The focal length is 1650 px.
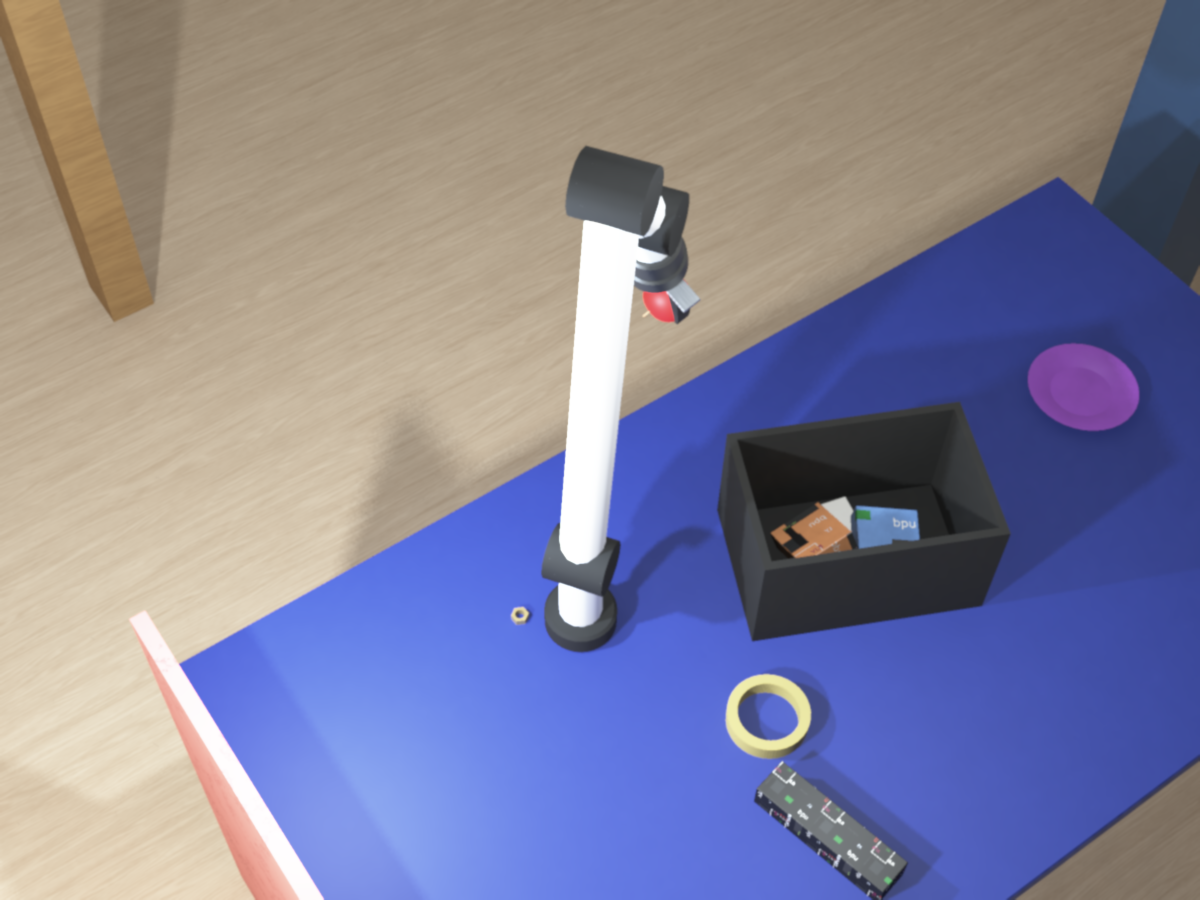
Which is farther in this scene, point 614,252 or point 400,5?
point 400,5

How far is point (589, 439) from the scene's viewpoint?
1.775 meters

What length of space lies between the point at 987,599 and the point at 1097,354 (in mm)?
443

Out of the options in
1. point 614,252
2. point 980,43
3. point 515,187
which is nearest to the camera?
point 614,252

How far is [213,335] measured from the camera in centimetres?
321.3

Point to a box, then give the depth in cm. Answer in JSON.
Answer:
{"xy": [830, 832], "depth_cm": 187.7}

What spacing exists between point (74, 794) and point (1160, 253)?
213.4 centimetres

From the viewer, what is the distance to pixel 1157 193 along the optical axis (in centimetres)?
299.6

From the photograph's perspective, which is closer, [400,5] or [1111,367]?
[1111,367]

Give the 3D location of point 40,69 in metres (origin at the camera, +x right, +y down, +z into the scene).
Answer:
(-0.921, -0.626, 2.720)

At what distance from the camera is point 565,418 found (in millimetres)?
3107

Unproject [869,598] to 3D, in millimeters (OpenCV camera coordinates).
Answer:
(331, 182, 2027)

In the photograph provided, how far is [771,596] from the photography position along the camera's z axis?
1.979 metres

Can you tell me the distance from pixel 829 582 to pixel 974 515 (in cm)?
21.6

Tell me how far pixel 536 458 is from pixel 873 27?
4.661ft

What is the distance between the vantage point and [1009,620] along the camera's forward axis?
82.15 inches

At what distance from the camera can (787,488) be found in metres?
2.146

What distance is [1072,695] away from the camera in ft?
6.647
